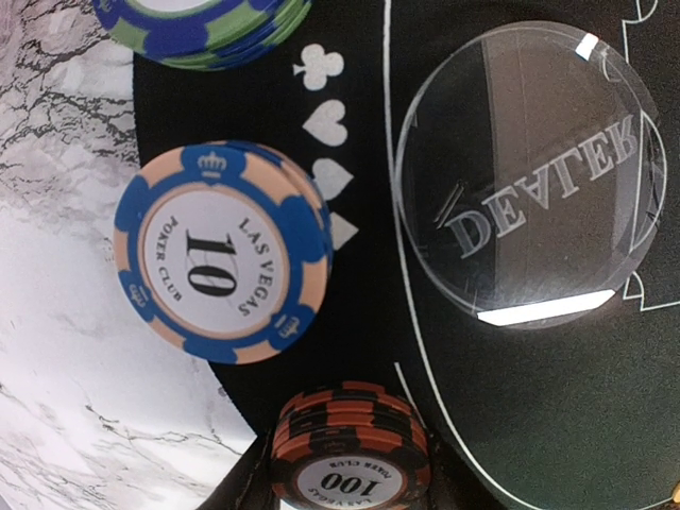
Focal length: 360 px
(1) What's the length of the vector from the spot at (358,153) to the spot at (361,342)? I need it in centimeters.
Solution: About 4.2 cm, straight-line.
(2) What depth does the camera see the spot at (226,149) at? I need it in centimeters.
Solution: Somewhere near 5.0 cm.
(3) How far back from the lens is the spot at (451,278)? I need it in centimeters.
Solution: The camera is 6.6 cm from the spot at (451,278).
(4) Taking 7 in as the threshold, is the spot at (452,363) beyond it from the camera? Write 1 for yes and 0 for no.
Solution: 0
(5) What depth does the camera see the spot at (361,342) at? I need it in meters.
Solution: 0.081 m from the camera.
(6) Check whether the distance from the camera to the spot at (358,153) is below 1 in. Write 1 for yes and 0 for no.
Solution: 0
